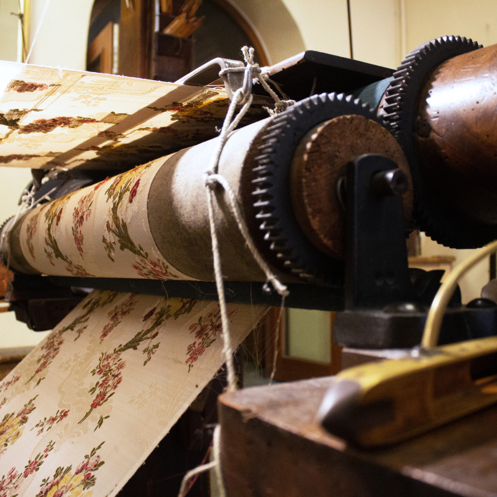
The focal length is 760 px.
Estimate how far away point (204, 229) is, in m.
0.85
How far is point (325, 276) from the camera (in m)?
0.78
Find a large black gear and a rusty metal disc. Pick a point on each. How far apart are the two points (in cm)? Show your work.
Large black gear: pixel (278, 186), depth ≈ 74.6 cm
Rusty metal disc: pixel (330, 169), depth ≈ 75.4 cm
Gap in the image plane ≈ 5.4 cm
Depth gap = 75.4 - 74.6 = 0.8 cm
Straight-line distance = √(gap in the image plane² + depth gap²) = √(5.4² + 0.8²) = 5.5 cm
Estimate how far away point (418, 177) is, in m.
0.86
